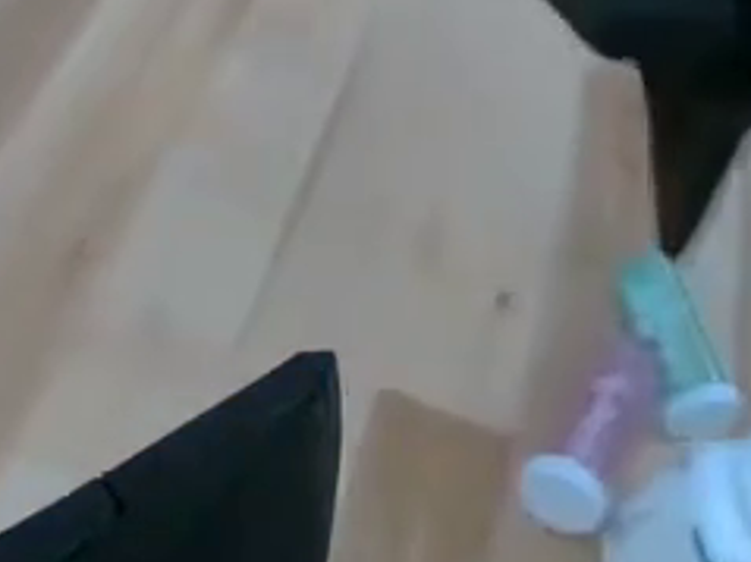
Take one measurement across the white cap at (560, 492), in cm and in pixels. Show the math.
Real size ≈ 2.8 cm
Endpoints: (524, 474), (608, 516)
Size in the image = √((608 − 524)² + (516 − 474)²) = 94 px
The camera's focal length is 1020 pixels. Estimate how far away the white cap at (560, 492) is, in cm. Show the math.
Distance = focal length × real size ÷ size in the image = 1020 × 2.8 ÷ 94 = 30.4 cm
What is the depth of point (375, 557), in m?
0.281
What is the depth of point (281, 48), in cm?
37.7
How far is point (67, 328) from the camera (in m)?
0.285
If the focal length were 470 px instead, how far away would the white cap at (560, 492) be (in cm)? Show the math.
Distance = focal length × real size ÷ size in the image = 470 × 2.8 ÷ 94 = 14.0 cm
